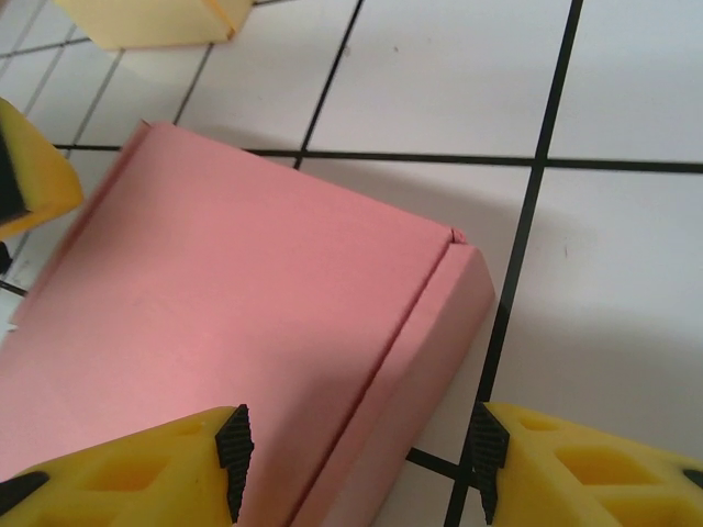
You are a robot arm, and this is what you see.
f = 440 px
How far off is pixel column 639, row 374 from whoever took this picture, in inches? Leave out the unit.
4.3
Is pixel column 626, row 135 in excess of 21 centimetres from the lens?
No
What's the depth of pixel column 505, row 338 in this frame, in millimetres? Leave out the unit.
128
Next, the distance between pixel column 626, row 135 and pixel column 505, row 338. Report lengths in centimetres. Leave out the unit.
7.4
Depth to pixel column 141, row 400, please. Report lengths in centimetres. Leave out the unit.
12.6
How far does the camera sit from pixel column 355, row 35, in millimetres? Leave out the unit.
205
